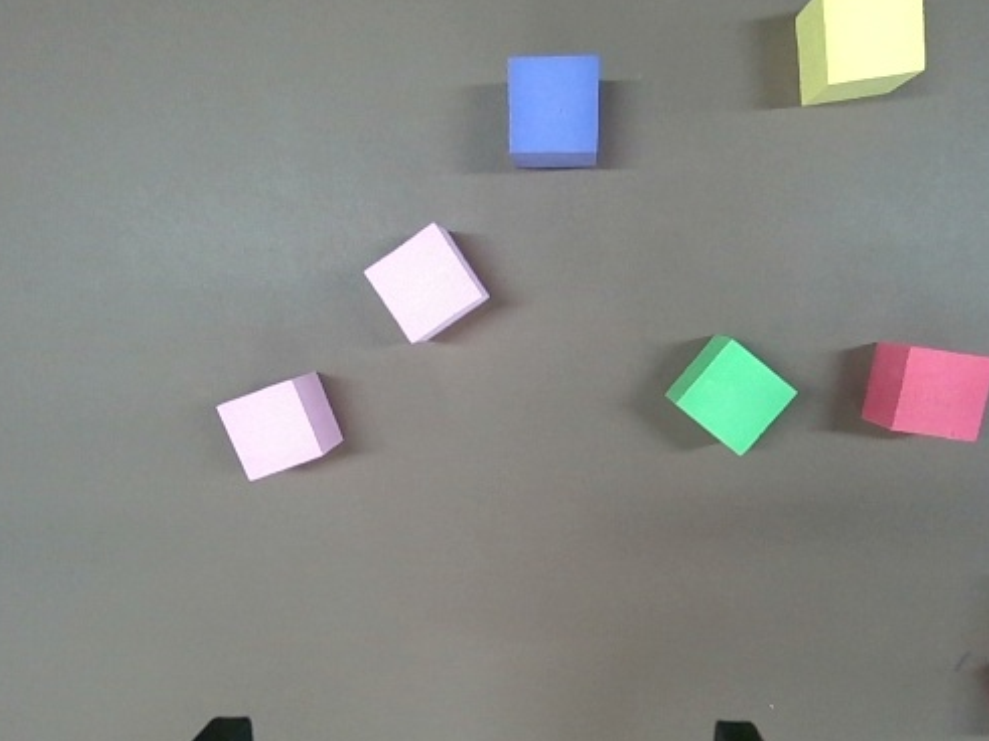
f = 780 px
[request] Of the light blue block at (550, 89) or the pink block at (280, 427), which would a right-moving sweep hit last?
[reply] The light blue block
[request] To push the pink block at (280, 427) off the nearer of the photo's left and right edges, which side of it do I poke, right or left?
[reply] Right
[request] From the camera's spot, on which side of the green block at (724, 391) should I tell someone to look for the light blue block at (550, 89), left or right?
[reply] Left
[request] Taking image rows numbered from the bottom, is the row of the green block at (724, 391) minus the row of the light blue block at (550, 89) negative or positive?
[reply] Negative
